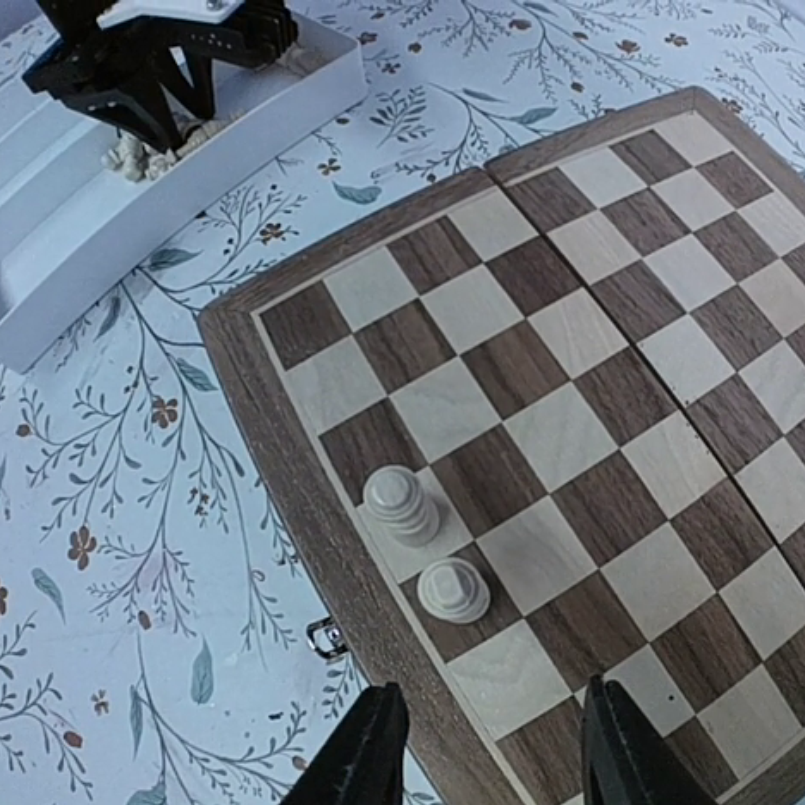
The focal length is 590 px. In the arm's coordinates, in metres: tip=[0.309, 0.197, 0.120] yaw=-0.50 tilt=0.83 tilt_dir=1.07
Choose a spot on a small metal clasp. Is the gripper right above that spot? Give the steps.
Small metal clasp: pixel (325, 637)
Where the gripper would land: (491, 676)
Offset right in the picture ≈ -0.060 m
Offset up in the picture ≈ 0.012 m
Picture right, in the arm's axes = (cos(yaw), sin(yaw)) = (cos(-0.50), sin(-0.50)) = (0.878, -0.479)
Picture up, in the arm's axes = (-sin(yaw), cos(yaw)) = (0.479, 0.878)
Move = offset right * picture right + offset up * picture up = -0.060 * (0.878, -0.479) + 0.012 * (0.479, 0.878) = (-0.047, 0.039) m
Goal = tip + move = (0.309, 0.197) + (-0.047, 0.039) = (0.262, 0.236) m
Length of the move = sqrt((-0.047)^2 + 0.039^2) = 0.061 m
Lined up (within 0.02 m)? 0.061 >= 0.02, so no
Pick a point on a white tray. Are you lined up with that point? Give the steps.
White tray: pixel (45, 227)
Where the gripper would land: (491, 676)
Offset right in the picture ≈ -0.271 m
Offset up in the picture ≈ 0.230 m
Picture right, in the arm's axes = (cos(yaw), sin(yaw)) = (cos(-0.50), sin(-0.50)) = (0.878, -0.479)
Picture up, in the arm's axes = (-sin(yaw), cos(yaw)) = (0.479, 0.878)
Move = offset right * picture right + offset up * picture up = -0.271 * (0.878, -0.479) + 0.230 * (0.479, 0.878) = (-0.128, 0.332) m
Goal = tip + move = (0.309, 0.197) + (-0.128, 0.332) = (0.181, 0.529) m
Length of the move = sqrt((-0.128)^2 + 0.332^2) = 0.356 m
Lined up (within 0.02 m)? 0.356 >= 0.02, so no
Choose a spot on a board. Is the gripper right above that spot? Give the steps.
Board: pixel (730, 491)
Where the gripper would land: (491, 676)
Offset right in the picture ≈ 0.087 m
Offset up in the picture ≈ 0.058 m
Picture right, in the arm's axes = (cos(yaw), sin(yaw)) = (cos(-0.50), sin(-0.50)) = (0.878, -0.479)
Picture up, in the arm's axes = (-sin(yaw), cos(yaw)) = (0.479, 0.878)
Move = offset right * picture right + offset up * picture up = 0.087 * (0.878, -0.479) + 0.058 * (0.479, 0.878) = (0.104, 0.009) m
Goal = tip + move = (0.309, 0.197) + (0.104, 0.009) = (0.413, 0.206) m
Length of the move = sqrt(0.104^2 + 0.009^2) = 0.104 m
Lined up (within 0.02 m)? 0.104 >= 0.02, so no
